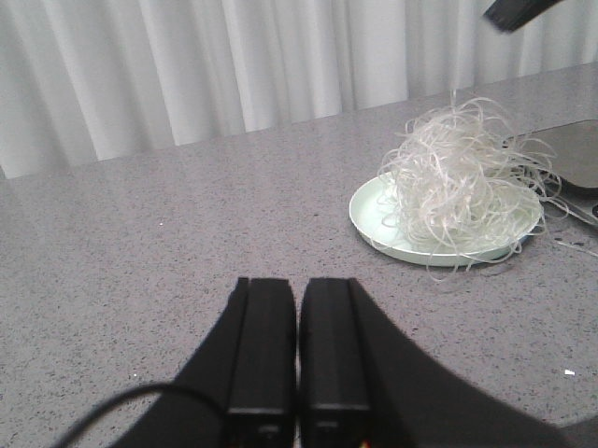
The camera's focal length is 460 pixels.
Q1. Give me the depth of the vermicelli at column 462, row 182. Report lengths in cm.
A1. Depth: 42.2 cm.

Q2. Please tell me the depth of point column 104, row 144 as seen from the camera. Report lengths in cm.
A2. Close to 80.0 cm.

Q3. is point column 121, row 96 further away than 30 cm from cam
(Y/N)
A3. Y

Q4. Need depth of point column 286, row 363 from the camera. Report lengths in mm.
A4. 83 mm.

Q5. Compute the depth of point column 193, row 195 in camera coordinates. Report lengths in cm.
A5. 62.7 cm.

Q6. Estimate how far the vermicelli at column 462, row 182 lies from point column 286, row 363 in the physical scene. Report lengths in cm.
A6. About 37.5 cm apart.

